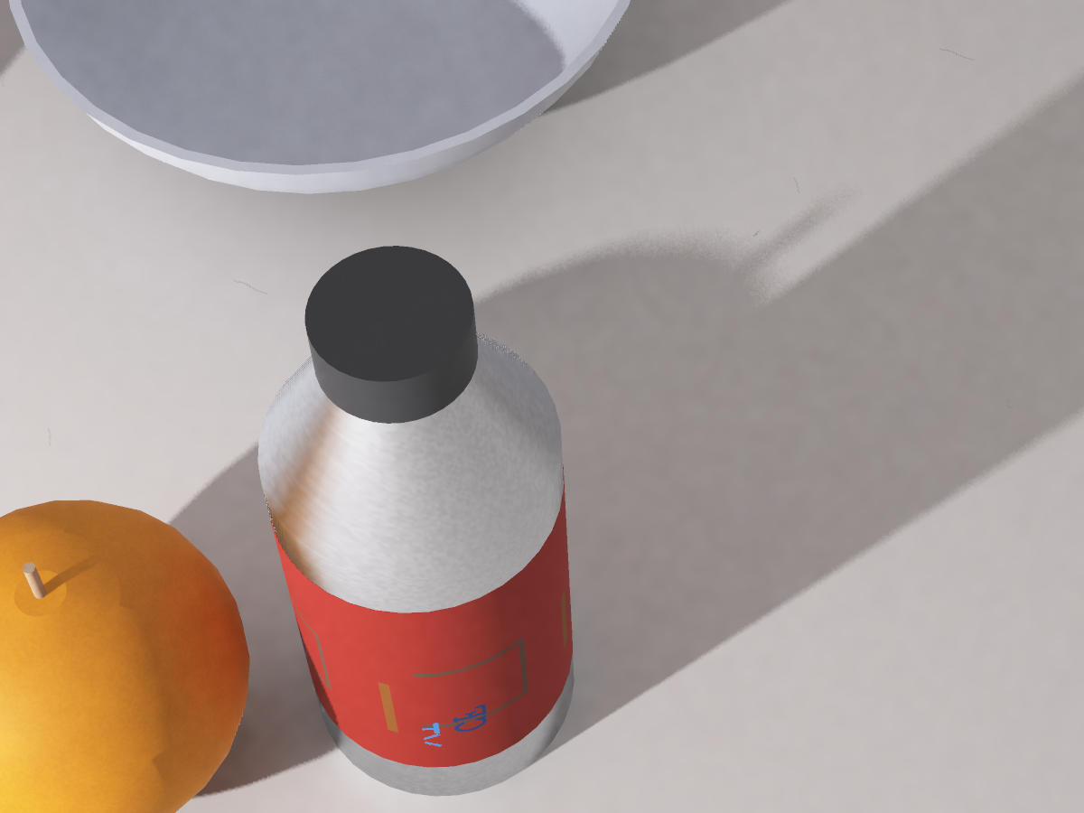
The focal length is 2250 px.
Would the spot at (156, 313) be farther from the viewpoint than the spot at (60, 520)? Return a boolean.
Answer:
true
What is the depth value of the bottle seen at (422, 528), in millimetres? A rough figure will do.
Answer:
about 413 mm
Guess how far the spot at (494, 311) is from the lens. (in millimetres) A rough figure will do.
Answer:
about 572 mm
